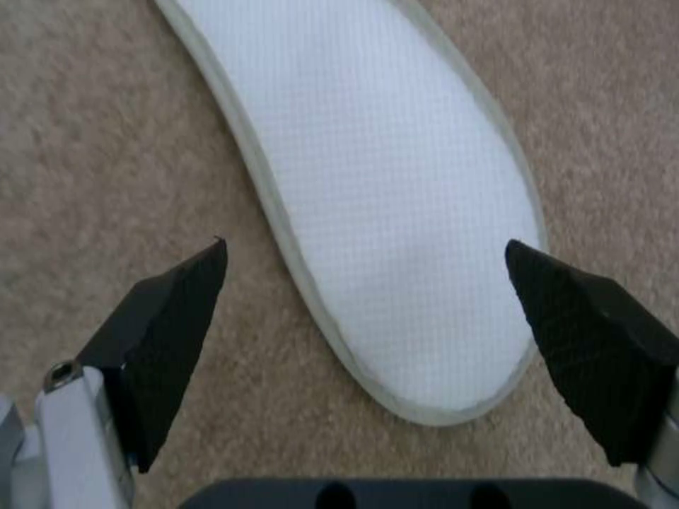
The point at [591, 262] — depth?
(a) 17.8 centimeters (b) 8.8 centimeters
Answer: a
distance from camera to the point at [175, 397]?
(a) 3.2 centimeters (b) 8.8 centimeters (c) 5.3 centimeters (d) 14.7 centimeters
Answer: b
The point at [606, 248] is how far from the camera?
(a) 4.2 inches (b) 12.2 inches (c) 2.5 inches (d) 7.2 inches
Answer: d
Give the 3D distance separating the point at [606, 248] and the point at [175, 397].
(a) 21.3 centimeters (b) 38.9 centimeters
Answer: a
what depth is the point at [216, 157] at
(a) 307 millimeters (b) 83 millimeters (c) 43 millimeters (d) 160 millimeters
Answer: d
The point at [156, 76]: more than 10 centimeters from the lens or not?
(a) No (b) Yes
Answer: b
